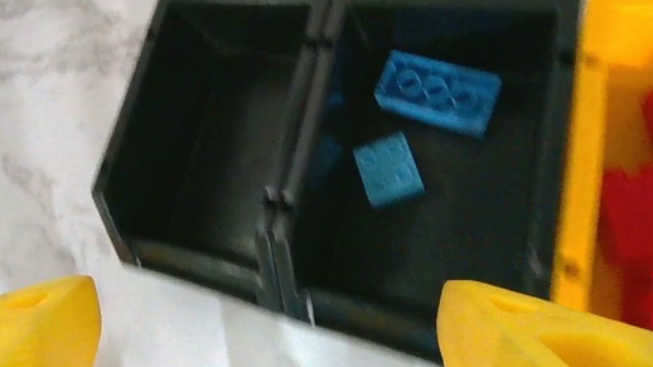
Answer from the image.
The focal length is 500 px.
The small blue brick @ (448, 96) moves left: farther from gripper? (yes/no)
No.
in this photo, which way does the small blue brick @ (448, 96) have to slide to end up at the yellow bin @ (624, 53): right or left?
Right.
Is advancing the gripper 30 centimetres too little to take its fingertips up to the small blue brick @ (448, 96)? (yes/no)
No.
